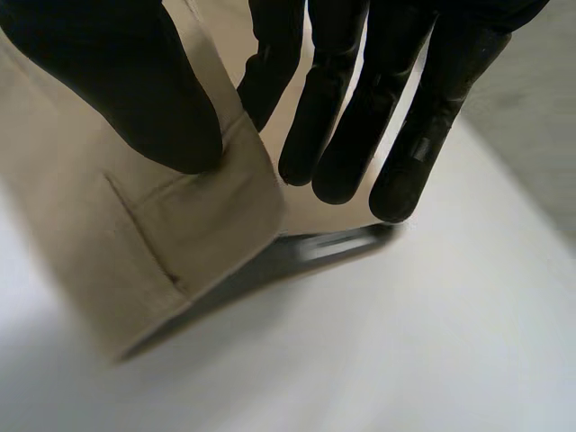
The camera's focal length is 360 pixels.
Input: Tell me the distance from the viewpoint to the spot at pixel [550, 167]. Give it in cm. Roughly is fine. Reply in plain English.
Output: The spot at pixel [550, 167] sits 56 cm from the camera.
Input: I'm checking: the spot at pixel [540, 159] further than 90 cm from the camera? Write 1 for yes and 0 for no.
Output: 0
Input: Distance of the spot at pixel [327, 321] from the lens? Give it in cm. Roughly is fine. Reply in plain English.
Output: Looking through the camera, the spot at pixel [327, 321] is about 25 cm away.
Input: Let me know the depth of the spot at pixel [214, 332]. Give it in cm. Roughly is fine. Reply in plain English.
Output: The range from the camera to the spot at pixel [214, 332] is 21 cm.
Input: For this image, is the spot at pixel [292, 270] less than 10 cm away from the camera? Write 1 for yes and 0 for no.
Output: 0
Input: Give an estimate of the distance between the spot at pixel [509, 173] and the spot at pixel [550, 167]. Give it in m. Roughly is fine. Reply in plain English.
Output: As the crow flies, the spot at pixel [509, 173] to the spot at pixel [550, 167] is 0.06 m.
